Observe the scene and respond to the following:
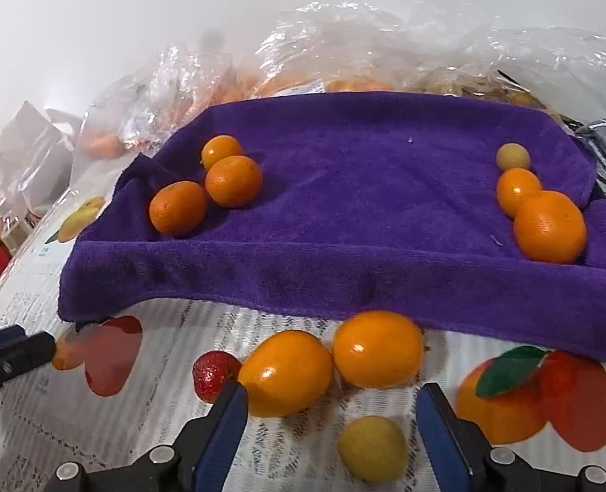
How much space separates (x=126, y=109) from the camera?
13.93 inches

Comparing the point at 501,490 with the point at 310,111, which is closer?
the point at 501,490

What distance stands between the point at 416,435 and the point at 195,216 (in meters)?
0.179

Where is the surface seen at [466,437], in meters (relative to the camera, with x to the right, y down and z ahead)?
(0.043, 0.049, 0.071)

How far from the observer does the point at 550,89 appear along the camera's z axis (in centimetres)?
26.4

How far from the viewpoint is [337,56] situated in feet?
1.072

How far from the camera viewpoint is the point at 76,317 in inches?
7.33

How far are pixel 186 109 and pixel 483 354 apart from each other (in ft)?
1.195

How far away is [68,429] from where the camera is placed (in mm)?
134

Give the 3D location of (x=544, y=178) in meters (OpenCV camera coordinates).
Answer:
(0.172, -0.058, 0.199)

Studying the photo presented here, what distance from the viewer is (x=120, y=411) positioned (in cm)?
14.0

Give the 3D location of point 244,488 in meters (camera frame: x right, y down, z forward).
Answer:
(-0.025, 0.093, 0.107)

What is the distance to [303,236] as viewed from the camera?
199 mm

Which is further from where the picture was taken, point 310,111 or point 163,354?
point 310,111

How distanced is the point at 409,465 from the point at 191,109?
1.231ft

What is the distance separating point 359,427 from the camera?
0.102m

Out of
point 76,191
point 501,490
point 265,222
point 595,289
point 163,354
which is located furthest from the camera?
point 76,191

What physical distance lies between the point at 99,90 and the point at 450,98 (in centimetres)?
55.5

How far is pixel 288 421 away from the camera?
126 mm

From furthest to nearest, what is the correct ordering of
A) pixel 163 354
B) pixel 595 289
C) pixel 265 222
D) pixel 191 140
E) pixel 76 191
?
pixel 76 191
pixel 191 140
pixel 265 222
pixel 163 354
pixel 595 289

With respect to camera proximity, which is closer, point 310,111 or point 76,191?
point 310,111

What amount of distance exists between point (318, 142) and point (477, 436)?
0.259m

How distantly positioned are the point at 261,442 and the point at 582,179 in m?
0.240
